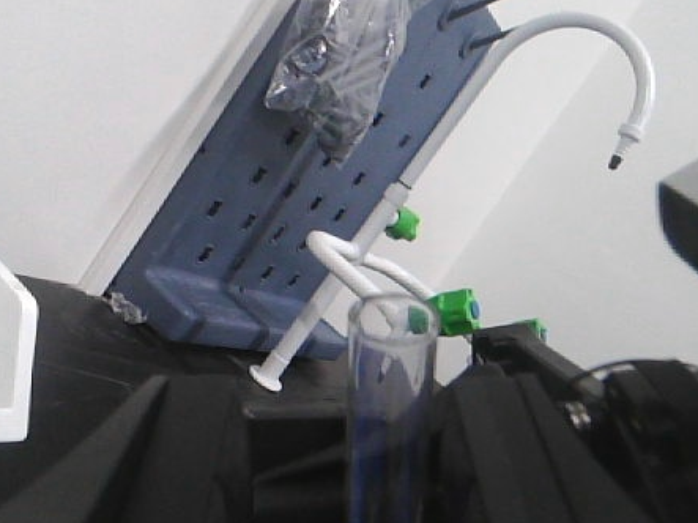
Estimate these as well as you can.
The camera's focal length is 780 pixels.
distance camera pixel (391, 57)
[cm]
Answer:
Approximately 83.9 cm.
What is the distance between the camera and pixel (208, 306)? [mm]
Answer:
Approximately 849 mm.
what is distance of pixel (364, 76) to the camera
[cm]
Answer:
Approximately 81.5 cm.
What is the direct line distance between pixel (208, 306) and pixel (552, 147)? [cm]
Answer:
Approximately 89.9 cm.
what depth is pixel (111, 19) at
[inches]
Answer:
Approximately 25.6 in.
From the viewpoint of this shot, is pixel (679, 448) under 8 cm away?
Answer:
No.
